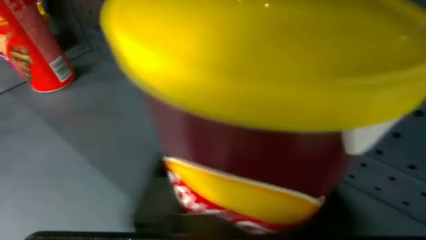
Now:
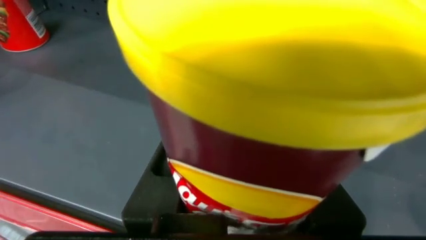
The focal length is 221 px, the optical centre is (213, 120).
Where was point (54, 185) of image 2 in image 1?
out of view
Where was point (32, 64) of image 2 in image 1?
[44, 106]
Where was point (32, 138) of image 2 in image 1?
out of view
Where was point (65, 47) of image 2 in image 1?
[81, 92]
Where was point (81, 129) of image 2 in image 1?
[33, 198]
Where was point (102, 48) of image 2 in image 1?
[112, 99]
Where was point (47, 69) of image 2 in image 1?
[52, 114]
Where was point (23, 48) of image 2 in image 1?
[45, 89]
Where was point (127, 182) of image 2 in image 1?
out of view
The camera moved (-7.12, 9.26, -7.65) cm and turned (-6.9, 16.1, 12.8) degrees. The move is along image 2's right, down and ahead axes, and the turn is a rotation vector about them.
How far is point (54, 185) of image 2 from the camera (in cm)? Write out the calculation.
Same point in image 1: out of view, so can't triangulate
Estimated depth ~ 21.6 cm
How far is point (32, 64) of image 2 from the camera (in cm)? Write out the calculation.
Same point in image 1: (44, 106)
Lens distortion: small
Without the rotation = (44, 106) rotated by (6.9, -16.1, -12.8) degrees = (-89, 129)
Shift in x = -89 - 32 = -121 px
Pixels from centre = -89 - 213 = -302 px
Depth = (focal length * move right - pixels from centre * move ahead) / shift = (221 * (-7.12) - (-302) * (-7.65)) / (-121) = (-1573.52 - 2310.3) / (-121) = -3883.82 / (-121) = 32.1 cm
